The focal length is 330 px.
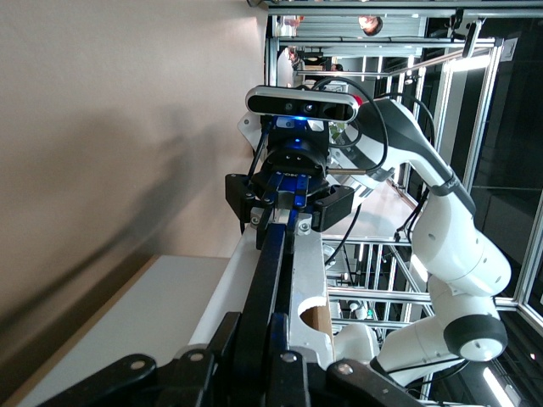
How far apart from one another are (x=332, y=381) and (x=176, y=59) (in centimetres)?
44.6

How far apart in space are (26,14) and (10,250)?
5.82 inches

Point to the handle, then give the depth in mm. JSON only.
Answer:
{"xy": [271, 280], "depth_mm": 182}

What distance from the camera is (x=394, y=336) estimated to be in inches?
29.11

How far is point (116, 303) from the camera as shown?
11.51 inches

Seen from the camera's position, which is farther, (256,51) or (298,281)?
(256,51)

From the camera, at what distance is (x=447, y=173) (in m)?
0.50

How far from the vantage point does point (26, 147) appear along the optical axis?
208mm

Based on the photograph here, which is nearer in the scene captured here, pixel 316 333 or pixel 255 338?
pixel 255 338

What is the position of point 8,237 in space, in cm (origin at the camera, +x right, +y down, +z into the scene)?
(-16.1, 1.9, 19.8)

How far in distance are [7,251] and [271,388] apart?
0.636 ft

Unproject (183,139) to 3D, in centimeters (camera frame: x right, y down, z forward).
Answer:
(-13.3, -10.0, 48.4)

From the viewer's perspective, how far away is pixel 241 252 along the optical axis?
0.872 feet

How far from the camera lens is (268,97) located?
304mm

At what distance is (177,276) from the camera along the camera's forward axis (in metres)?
0.34

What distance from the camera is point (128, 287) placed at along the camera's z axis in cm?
32.1

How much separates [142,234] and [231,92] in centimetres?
50.8

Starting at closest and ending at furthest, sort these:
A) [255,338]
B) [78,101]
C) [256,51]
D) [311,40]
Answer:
[255,338] < [78,101] < [256,51] < [311,40]
